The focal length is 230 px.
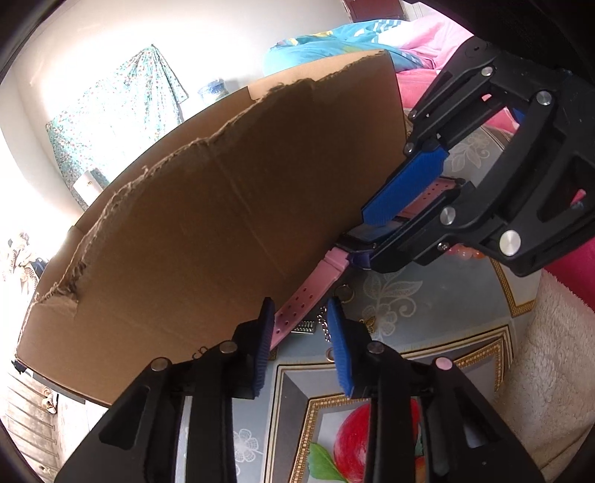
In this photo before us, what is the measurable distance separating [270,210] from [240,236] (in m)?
0.017

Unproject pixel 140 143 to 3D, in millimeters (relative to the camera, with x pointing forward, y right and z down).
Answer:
(1349, -1243, -840)

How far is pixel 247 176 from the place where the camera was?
8.3 cm

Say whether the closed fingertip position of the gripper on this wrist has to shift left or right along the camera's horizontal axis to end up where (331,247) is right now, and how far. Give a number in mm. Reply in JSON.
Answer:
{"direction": "right", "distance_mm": 20}

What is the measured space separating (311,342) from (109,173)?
2.050 m

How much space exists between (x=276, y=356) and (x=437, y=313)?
0.088m

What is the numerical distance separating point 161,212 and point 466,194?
0.352ft

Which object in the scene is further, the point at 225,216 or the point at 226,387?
the point at 225,216

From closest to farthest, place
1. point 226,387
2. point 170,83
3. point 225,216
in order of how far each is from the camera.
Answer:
point 226,387 < point 225,216 < point 170,83

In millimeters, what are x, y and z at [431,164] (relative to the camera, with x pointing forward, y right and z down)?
(100, 70, -45)

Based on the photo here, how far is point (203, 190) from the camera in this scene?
7.4cm

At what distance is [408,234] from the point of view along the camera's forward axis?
8.9cm

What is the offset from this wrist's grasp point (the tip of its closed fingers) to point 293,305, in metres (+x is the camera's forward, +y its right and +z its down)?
(-0.008, -0.002, -0.004)

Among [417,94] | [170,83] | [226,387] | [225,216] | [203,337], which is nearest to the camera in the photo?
[226,387]

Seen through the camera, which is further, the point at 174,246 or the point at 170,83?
the point at 170,83

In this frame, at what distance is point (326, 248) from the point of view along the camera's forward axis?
0.134 metres

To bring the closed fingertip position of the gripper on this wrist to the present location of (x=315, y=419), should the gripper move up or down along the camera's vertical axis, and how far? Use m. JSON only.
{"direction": "down", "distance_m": 0.044}

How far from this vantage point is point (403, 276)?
0.388 ft

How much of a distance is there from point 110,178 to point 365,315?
6.793 ft

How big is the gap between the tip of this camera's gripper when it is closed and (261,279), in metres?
0.032

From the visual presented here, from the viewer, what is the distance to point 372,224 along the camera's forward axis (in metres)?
0.135

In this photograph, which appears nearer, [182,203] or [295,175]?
[182,203]

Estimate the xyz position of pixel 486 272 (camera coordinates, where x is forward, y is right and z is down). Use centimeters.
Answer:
(9.6, 10.7, 1.3)

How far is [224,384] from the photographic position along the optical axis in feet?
0.200

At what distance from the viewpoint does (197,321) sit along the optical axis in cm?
9.9

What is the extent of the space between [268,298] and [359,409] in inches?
2.73

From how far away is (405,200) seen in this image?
0.391ft
